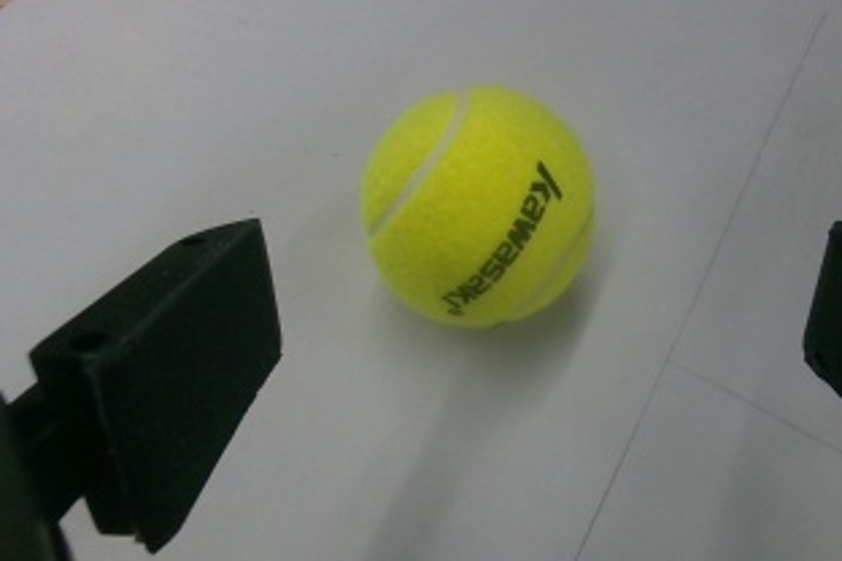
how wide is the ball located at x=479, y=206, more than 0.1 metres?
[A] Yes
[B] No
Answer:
B
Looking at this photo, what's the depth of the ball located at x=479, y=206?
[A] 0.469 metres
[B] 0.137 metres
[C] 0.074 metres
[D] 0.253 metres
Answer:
B
